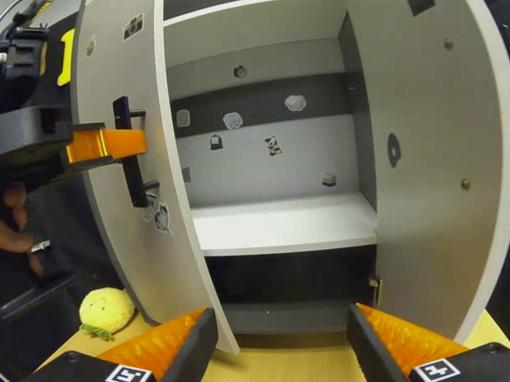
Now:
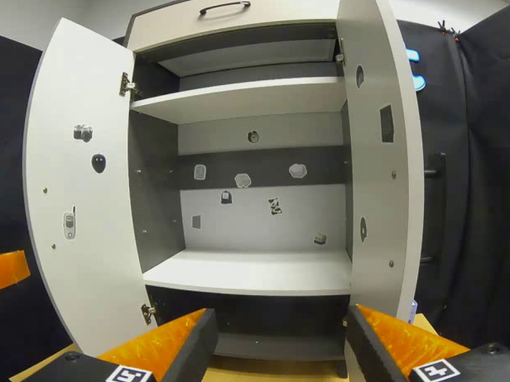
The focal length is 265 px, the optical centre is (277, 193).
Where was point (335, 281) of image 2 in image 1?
[356, 228]
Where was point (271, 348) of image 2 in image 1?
[287, 316]
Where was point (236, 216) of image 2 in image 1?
[229, 162]
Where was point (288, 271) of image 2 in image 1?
[298, 221]
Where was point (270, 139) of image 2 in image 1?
[259, 72]
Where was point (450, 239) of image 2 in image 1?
hidden
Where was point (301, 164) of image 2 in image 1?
[299, 95]
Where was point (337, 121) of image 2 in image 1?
[334, 47]
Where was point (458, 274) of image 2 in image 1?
hidden
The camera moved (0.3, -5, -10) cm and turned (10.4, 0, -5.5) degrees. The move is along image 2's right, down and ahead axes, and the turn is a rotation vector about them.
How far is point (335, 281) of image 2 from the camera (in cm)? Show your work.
Match in image 1: (356, 228)
Lens distortion: too large to triangulate
Estimated depth ≈ 49.8 cm
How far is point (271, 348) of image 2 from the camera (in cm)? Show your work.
Match in image 1: (287, 316)
Lens distortion: too large to triangulate
Estimated depth ≈ 50.7 cm
